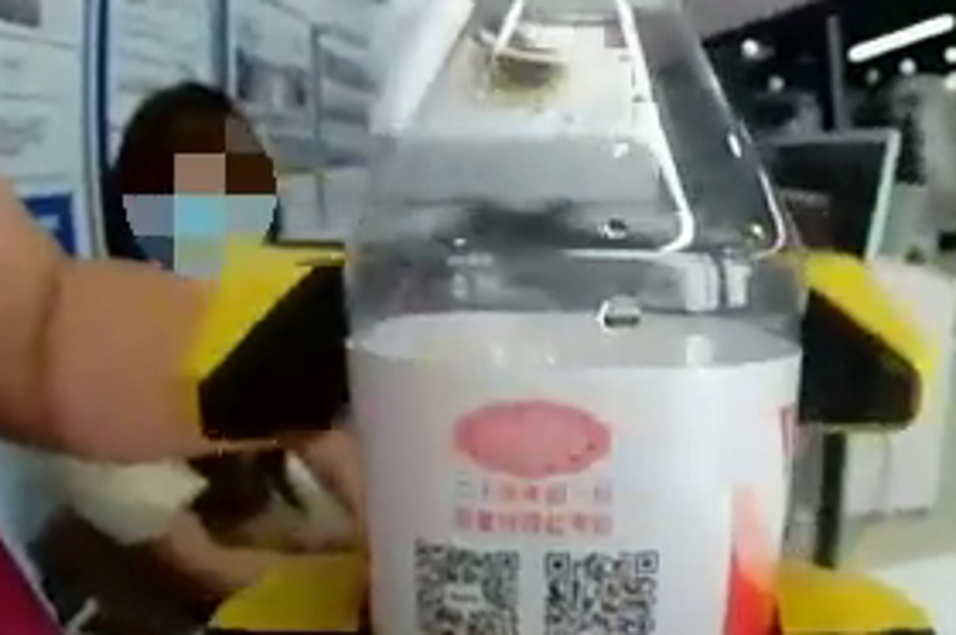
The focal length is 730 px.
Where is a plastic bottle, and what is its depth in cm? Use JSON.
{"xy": [575, 274], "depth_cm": 6.7}
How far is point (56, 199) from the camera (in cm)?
143.4
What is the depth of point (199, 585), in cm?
64.6
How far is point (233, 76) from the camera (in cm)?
246.7
